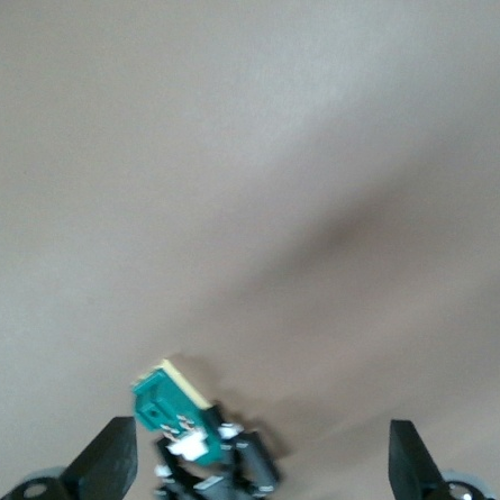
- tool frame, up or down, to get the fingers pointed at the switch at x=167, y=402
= down
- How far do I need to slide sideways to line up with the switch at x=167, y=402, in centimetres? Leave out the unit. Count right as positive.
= -11.4
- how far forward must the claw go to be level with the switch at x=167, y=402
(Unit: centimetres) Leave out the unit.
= 25.9
